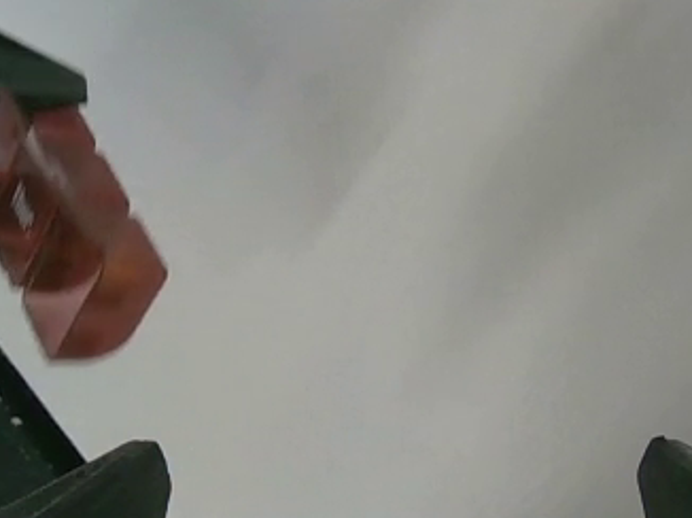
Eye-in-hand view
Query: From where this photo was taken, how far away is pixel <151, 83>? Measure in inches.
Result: 16.3 in.
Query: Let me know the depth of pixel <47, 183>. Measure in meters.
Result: 0.235 m.
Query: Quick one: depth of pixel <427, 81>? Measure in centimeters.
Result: 33.7 cm.
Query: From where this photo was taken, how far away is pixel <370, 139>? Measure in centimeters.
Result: 34.9 cm.
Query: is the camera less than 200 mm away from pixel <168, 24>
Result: Nope.
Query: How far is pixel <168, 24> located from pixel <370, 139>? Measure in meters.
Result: 0.126 m.
